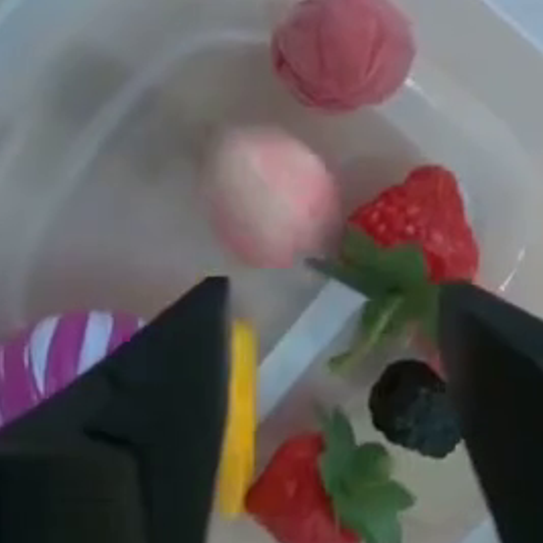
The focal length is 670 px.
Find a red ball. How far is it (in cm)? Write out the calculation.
Location: (342, 45)
Edge pixels: (299, 3), (391, 95)
Size in the image = sqrt((391 - 299)^2 + (95 - 3)^2) = 130 px
True size: about 2.9 cm
Depth = focal length * true size / size in the image = 670 * 2.9 / 130 = 14.9 cm
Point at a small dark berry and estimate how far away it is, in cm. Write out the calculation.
Location: (411, 409)
Edge pixels: (380, 374), (455, 448)
Size in the image = sqrt((455 - 380)^2 + (448 - 374)^2) = 105 px
True size: about 2.9 cm
Depth = focal length * true size / size in the image = 670 * 2.9 / 105 = 18.5 cm
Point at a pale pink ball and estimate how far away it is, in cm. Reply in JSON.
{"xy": [265, 196], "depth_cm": 14.4}
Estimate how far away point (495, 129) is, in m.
0.184
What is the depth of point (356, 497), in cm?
17.6
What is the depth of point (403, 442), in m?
0.185
